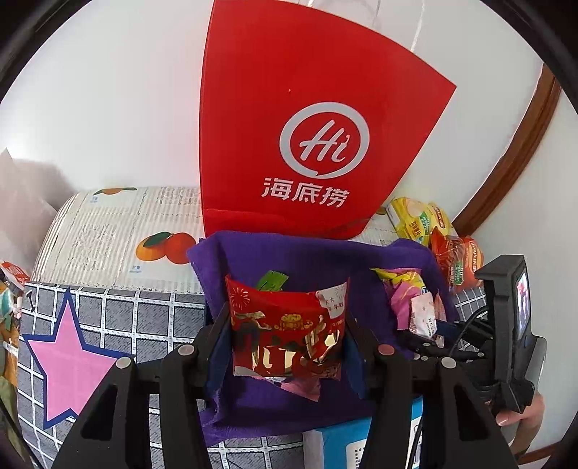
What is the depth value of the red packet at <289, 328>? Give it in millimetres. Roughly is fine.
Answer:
90
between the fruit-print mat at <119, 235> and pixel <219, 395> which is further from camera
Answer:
fruit-print mat at <119, 235>
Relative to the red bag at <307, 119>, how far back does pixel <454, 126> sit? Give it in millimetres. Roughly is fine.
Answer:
123
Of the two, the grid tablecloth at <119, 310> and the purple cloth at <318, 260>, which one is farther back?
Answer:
purple cloth
